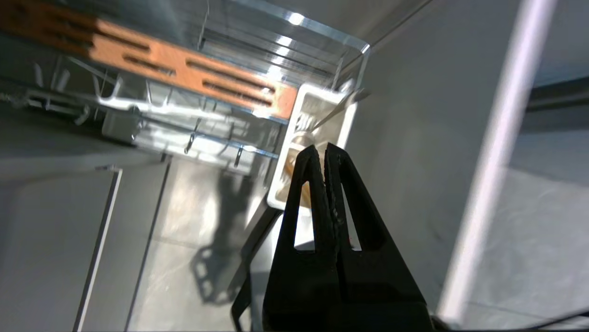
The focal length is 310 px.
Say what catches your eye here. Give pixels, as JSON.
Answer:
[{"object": "slim silver fork", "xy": [341, 105]}]

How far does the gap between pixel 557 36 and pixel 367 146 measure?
1.176ft

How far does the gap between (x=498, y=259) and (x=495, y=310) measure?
22.4 cm

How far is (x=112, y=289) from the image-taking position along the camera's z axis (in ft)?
2.111

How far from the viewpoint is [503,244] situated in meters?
1.234

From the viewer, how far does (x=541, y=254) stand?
1264 millimetres

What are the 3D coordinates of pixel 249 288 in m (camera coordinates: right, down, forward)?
(-0.123, 0.327, 0.817)

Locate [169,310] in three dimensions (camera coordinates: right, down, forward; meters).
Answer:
(-0.416, 0.477, 1.008)

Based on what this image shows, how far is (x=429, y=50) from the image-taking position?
0.320 meters

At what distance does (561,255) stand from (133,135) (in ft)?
5.418

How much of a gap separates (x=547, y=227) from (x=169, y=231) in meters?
1.465

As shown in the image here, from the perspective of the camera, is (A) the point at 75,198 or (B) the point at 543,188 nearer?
(A) the point at 75,198

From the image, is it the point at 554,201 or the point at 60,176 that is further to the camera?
the point at 554,201

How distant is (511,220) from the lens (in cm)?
122.6

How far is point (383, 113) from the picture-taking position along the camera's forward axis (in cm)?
38.5

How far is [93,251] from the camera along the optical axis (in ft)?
1.601

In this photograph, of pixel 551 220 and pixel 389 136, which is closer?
pixel 389 136

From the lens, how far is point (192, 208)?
97.7cm
